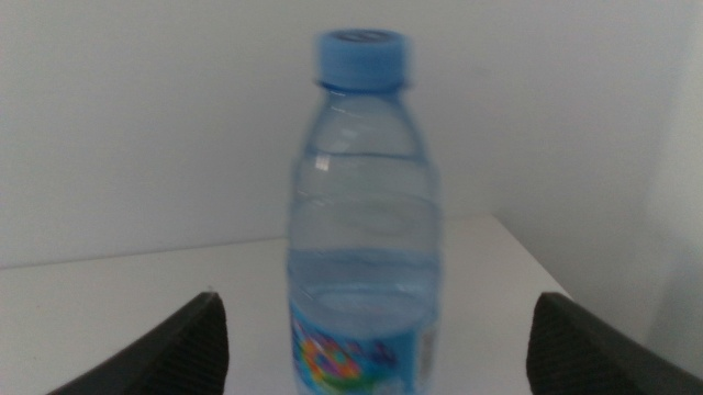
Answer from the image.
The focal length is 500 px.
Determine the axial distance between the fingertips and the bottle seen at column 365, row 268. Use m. 0.079 meters
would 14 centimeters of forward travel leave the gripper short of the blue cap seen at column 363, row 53 No
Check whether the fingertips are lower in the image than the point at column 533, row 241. Yes
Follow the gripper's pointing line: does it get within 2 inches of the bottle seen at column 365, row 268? Yes
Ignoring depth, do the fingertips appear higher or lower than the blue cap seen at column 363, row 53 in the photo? Lower
